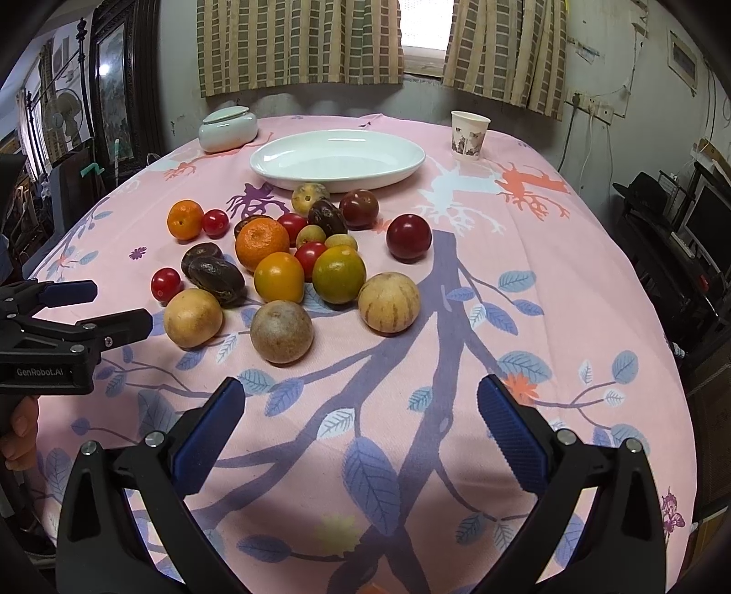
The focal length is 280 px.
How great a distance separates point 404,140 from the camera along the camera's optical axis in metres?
0.411

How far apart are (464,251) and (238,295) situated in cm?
20.5

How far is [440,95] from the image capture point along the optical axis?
2.833ft

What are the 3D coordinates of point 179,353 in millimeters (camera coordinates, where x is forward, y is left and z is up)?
(171, 133, -40)

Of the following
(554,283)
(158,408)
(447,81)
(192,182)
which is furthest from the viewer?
(447,81)

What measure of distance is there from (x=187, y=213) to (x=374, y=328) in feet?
0.769

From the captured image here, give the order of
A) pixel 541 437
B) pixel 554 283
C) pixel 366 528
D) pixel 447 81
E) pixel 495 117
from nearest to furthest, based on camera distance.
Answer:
pixel 541 437 < pixel 366 528 < pixel 554 283 < pixel 447 81 < pixel 495 117

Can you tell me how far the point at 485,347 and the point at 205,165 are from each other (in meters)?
0.533

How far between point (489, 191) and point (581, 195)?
1078 mm

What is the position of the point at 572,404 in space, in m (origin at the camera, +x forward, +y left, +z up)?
(0.140, -0.142, -0.072)

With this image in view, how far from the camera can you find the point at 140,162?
102.0 cm

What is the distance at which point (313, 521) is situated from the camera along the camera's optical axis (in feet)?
0.348

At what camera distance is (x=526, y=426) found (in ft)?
0.228

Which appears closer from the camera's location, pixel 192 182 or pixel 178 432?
pixel 178 432

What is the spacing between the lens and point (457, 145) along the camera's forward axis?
43.4cm

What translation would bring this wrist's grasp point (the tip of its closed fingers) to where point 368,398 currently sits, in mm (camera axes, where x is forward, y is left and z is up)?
(29, -3, -22)

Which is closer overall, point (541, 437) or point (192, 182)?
point (541, 437)

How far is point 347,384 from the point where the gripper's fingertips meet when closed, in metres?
0.040

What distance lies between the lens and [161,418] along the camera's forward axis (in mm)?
134

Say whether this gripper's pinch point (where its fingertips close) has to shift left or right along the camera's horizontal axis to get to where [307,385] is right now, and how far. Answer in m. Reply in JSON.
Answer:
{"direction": "left", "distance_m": 0.034}

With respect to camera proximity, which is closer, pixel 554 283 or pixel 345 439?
pixel 345 439

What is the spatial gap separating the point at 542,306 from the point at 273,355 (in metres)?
0.213

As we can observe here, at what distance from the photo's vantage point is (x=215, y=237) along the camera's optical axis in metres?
0.274

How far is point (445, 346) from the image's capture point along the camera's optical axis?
7.22 inches

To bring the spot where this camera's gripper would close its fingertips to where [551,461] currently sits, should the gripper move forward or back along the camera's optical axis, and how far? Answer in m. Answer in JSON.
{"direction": "back", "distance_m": 0.074}

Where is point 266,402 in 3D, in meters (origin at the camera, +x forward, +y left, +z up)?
(0.152, 0.057, -0.062)

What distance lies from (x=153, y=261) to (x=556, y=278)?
0.419 metres
